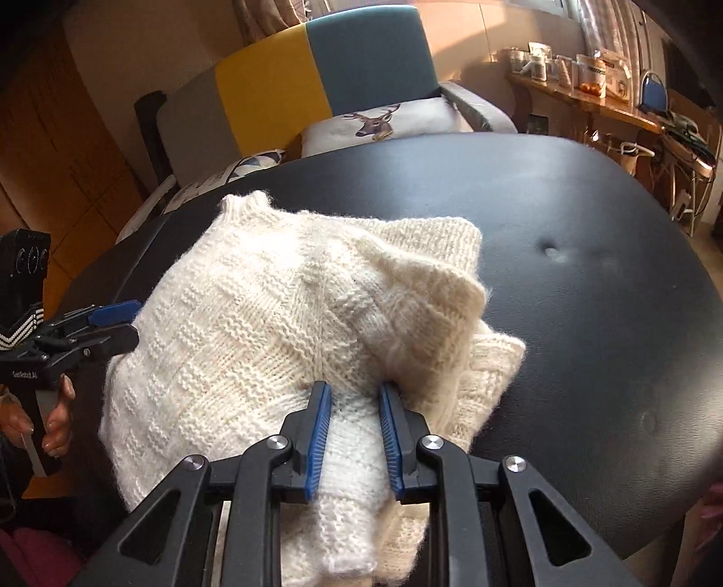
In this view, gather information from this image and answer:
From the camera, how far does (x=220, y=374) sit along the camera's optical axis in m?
0.13

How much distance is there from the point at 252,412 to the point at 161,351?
0.07 m

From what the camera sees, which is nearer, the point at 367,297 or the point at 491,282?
the point at 367,297

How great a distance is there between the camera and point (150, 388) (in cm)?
12.6

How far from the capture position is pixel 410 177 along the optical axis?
1.018 ft

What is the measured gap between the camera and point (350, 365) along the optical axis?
0.12 meters

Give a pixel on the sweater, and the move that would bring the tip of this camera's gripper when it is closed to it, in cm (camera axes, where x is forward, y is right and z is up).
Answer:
[253,325], offset (1.1, -5.5, 3.1)

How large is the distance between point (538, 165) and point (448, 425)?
1.193 ft

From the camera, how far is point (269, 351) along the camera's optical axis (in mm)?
134

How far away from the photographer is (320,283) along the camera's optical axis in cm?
14.5

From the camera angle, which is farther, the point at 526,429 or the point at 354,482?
the point at 526,429

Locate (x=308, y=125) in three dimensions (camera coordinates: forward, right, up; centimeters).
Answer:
(79.8, -16.3, 66.6)

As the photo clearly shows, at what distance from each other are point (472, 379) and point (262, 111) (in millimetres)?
1066

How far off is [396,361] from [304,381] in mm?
44

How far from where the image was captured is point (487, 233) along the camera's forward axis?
22.8cm

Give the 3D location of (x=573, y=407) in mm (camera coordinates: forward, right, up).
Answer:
(129, 138, -58)

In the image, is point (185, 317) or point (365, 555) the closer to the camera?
point (365, 555)

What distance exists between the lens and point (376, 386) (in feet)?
0.39
